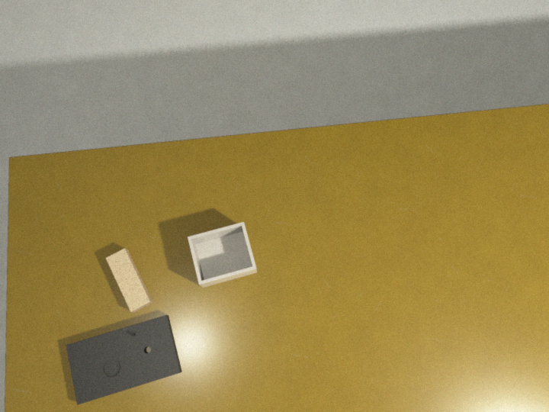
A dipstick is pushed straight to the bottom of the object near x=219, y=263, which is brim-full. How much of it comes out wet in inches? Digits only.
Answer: 2.5
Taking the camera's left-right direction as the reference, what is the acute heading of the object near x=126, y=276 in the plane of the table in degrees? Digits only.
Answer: 61
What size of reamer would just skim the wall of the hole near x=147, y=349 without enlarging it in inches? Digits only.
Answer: 0.5
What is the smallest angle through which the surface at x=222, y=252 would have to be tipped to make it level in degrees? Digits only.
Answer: 0
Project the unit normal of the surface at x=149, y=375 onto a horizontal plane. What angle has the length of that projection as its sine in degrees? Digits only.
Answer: 0
